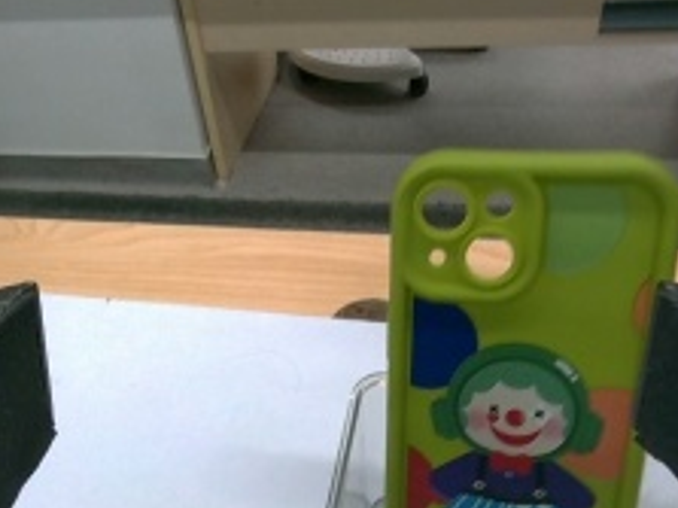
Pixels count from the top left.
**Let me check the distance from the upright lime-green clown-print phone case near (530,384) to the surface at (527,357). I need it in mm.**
9 millimetres.

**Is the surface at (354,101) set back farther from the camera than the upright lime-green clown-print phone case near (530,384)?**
Yes.

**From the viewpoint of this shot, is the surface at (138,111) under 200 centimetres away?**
Yes.

